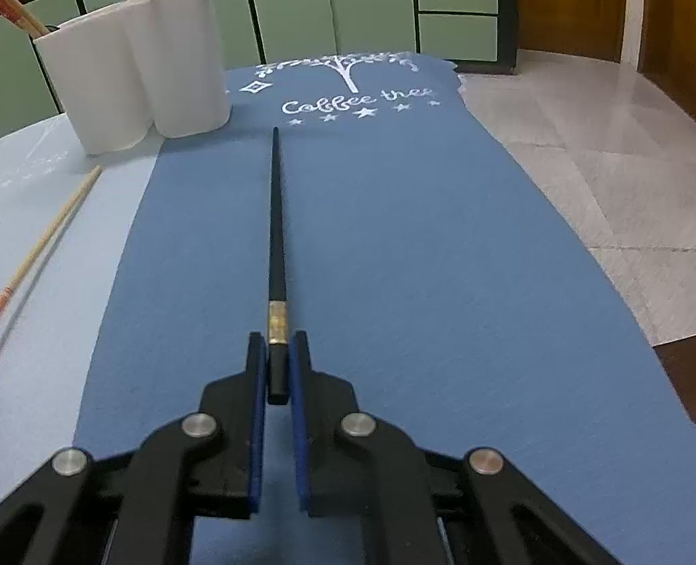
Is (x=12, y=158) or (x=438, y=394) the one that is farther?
(x=12, y=158)

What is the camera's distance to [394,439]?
2.97 inches

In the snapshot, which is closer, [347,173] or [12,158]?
[347,173]

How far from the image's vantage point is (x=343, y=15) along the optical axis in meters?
1.549

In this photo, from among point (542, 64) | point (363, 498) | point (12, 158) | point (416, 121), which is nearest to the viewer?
point (363, 498)

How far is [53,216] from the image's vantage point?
243mm

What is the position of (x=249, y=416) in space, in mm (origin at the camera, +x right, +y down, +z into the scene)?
(-20, 29, 84)

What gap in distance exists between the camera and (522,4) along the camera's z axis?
182.4 cm

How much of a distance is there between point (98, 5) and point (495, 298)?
2311mm

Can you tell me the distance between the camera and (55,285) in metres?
0.194

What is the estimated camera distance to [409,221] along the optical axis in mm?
216

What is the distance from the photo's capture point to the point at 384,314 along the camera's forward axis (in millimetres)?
175

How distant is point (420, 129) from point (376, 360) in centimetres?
19.1

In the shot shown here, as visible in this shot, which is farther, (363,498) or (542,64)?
(542,64)

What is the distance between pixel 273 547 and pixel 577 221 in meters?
1.099

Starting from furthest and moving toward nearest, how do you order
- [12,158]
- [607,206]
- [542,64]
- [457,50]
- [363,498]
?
1. [542,64]
2. [457,50]
3. [607,206]
4. [12,158]
5. [363,498]

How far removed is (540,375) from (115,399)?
0.172 m

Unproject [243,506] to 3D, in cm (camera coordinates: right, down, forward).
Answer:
(-1.6, 4.0, 6.3)

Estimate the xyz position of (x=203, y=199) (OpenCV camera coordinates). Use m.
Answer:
(-0.089, -0.051, 0.241)

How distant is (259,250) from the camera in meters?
0.207

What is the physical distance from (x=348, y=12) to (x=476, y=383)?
1.836m

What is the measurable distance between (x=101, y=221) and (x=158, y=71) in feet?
0.423

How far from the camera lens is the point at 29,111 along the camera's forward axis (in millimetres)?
1286
